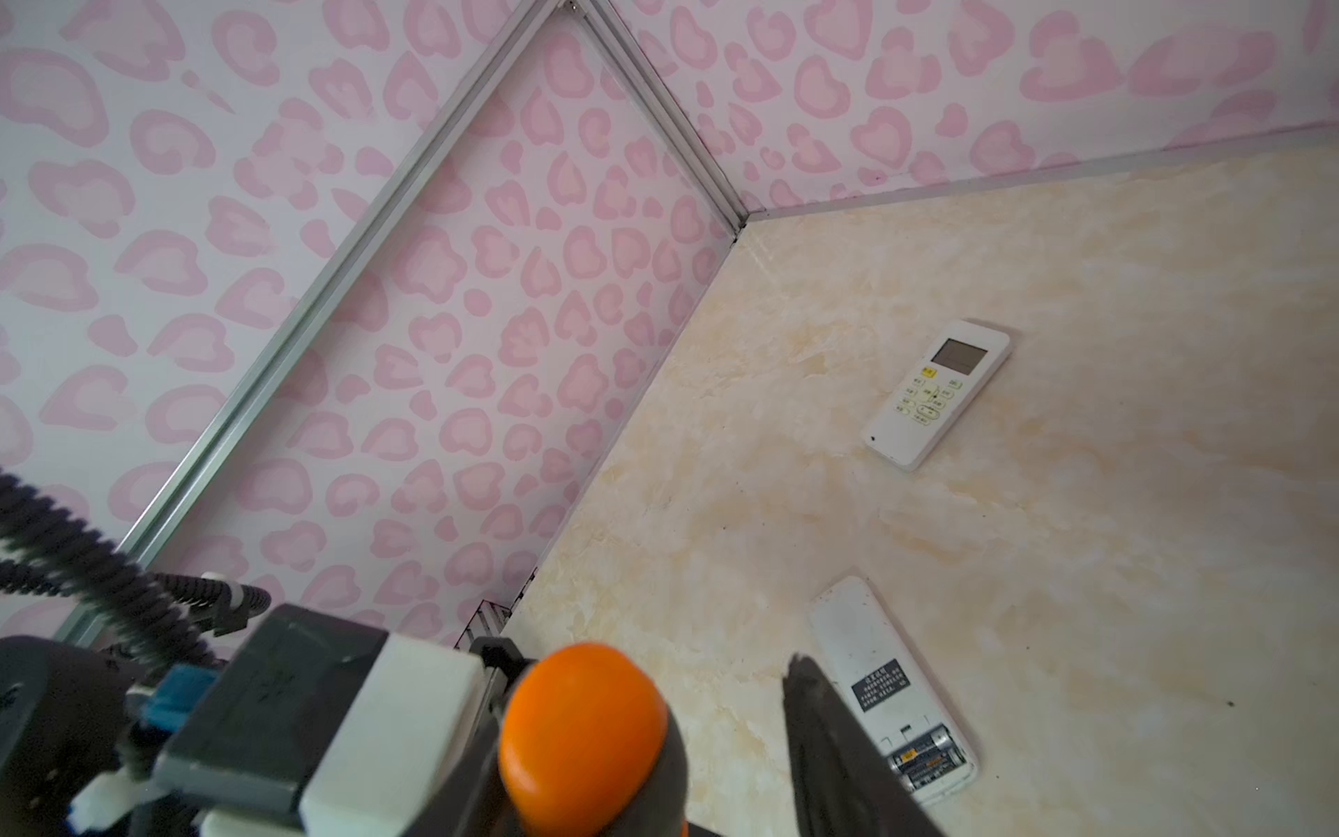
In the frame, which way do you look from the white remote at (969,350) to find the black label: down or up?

down

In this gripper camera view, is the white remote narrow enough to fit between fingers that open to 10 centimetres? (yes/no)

yes

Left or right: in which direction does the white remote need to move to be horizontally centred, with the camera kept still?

left

